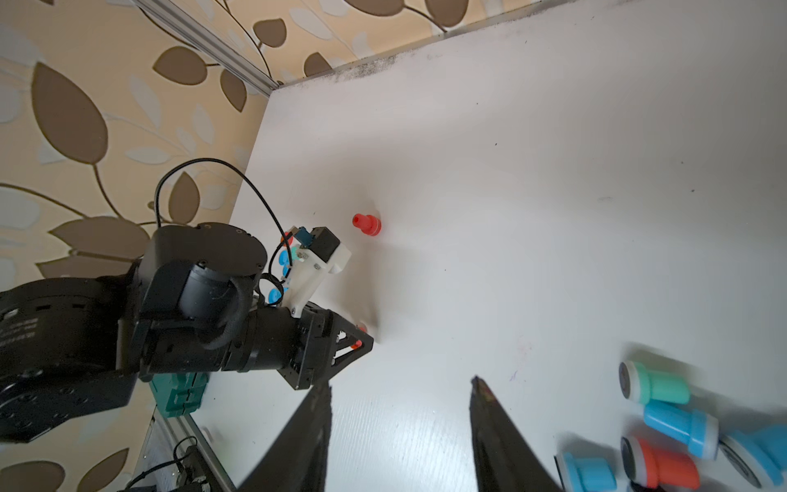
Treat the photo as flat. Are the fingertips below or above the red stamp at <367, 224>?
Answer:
Below.
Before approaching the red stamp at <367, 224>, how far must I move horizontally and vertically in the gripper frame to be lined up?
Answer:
Left by 4.6 cm, down by 5.9 cm.
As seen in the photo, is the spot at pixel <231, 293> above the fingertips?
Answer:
Yes.
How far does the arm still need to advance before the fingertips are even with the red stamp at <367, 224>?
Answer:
27.9 cm.
